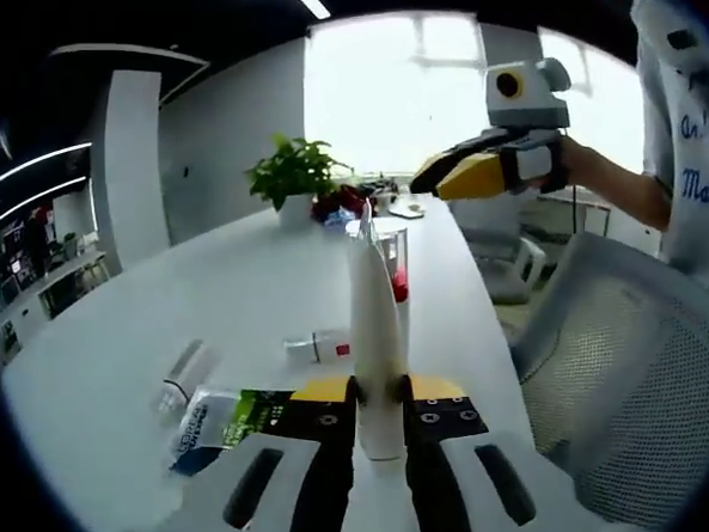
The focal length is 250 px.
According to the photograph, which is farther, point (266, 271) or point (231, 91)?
point (231, 91)

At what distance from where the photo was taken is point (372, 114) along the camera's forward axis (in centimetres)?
203.5

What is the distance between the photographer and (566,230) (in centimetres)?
163.2

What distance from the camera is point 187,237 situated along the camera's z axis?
2671 millimetres

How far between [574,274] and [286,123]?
2551mm

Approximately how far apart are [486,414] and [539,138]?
0.240 metres

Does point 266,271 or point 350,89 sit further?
point 350,89

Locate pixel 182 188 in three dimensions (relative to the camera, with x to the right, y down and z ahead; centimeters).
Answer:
(-211.8, -94.3, 246.7)

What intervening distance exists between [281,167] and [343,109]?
1.625 m

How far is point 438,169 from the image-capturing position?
0.172 m

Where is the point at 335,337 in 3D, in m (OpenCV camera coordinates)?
(-0.022, 0.079, 0.274)

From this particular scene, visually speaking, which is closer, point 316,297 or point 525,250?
point 316,297

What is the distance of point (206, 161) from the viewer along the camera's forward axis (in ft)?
7.671

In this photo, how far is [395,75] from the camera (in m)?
1.861

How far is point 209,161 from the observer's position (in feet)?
7.656

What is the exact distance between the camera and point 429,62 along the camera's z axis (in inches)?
68.72

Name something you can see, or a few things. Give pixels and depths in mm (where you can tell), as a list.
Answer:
- tall white tube (373, 320): 101 mm
- green packet (228, 415): 196 mm
- white table (238, 285): 491 mm
- clear red-banded bottle (393, 258)

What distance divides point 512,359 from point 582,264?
0.135m
